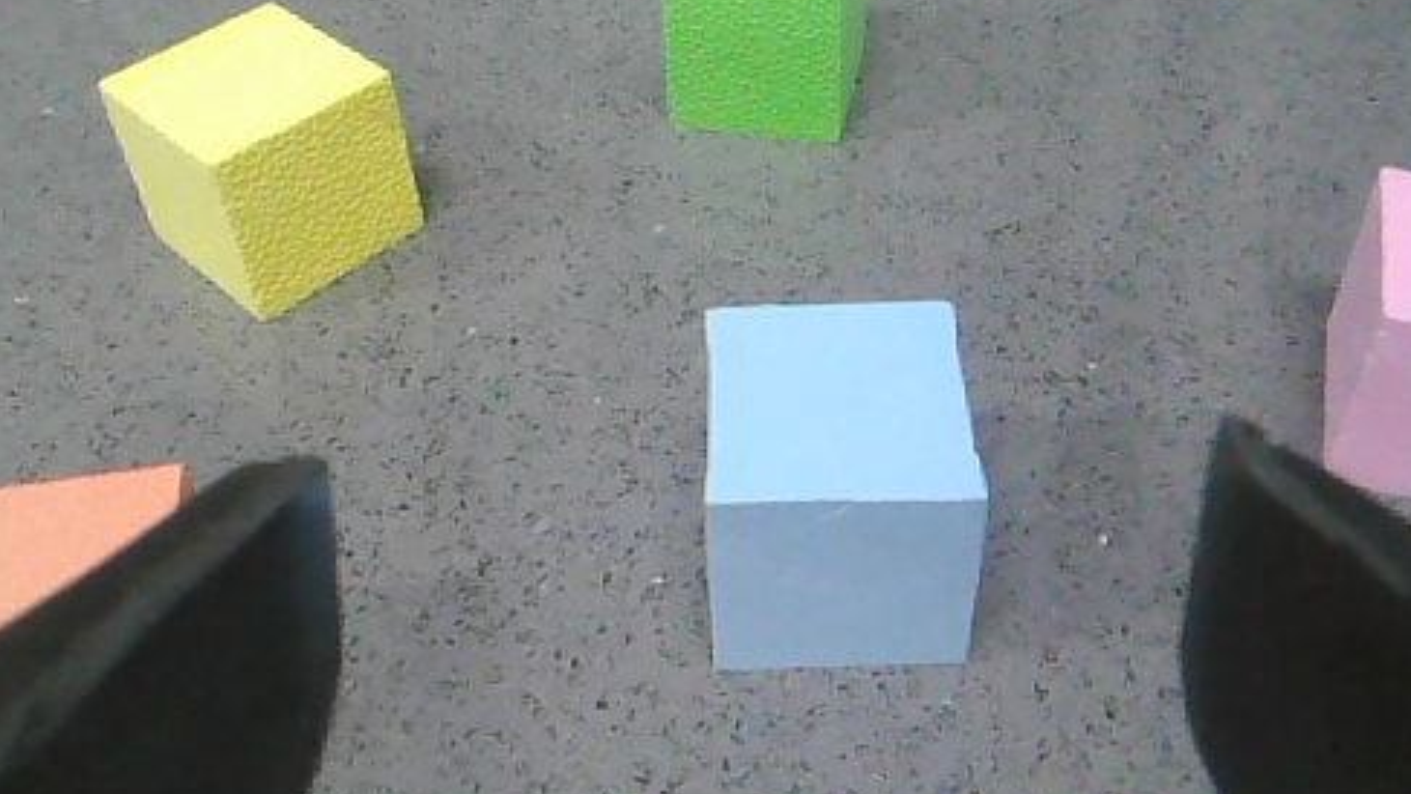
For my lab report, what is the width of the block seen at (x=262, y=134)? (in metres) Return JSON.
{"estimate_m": 0.088}

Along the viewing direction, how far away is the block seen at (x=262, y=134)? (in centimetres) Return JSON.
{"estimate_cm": 39.8}

